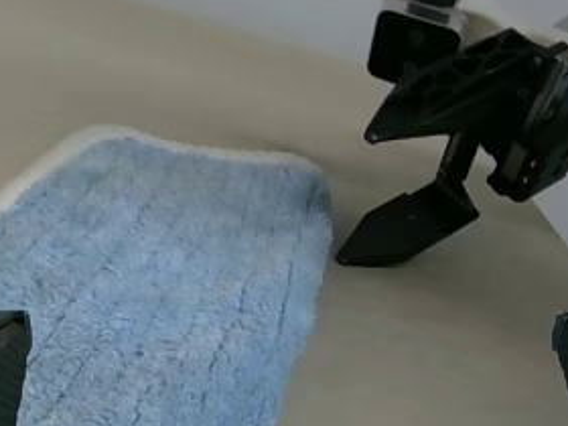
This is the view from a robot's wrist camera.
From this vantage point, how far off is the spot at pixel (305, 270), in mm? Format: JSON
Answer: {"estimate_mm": 300}
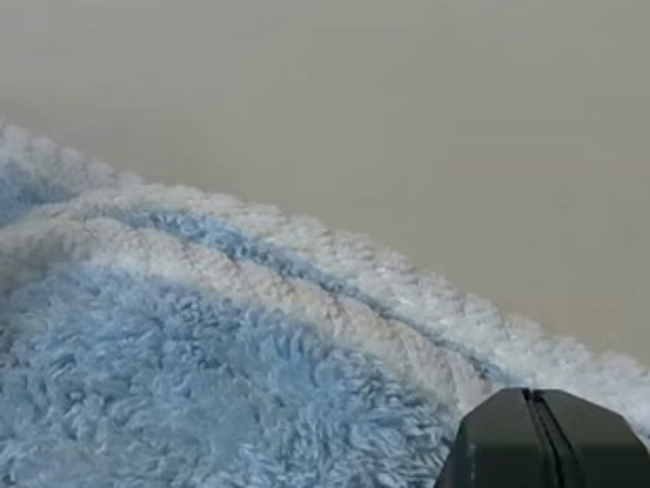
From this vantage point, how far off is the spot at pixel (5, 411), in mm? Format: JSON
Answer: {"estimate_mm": 102}
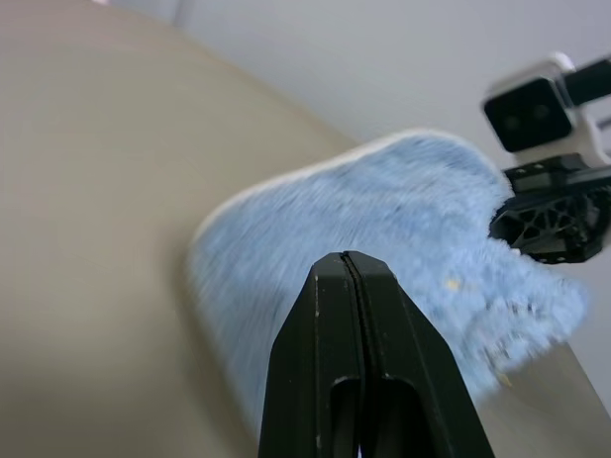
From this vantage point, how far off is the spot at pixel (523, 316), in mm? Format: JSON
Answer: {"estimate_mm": 129}
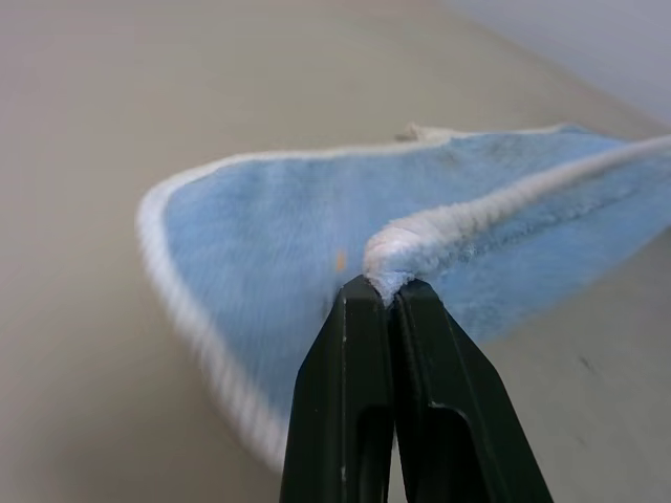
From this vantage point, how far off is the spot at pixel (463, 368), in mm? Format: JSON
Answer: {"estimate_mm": 65}
